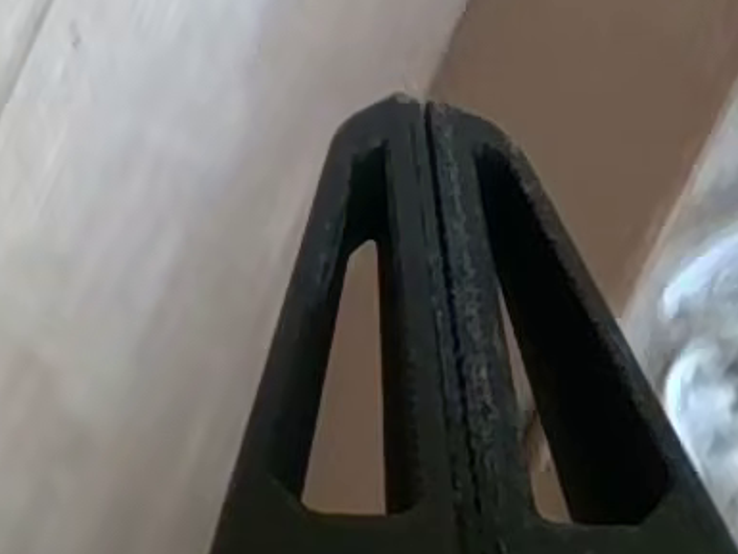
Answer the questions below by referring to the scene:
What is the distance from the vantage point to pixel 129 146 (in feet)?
1.133

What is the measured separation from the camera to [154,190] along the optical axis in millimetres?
353

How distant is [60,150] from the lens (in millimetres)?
340

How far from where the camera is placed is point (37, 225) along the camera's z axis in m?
0.347
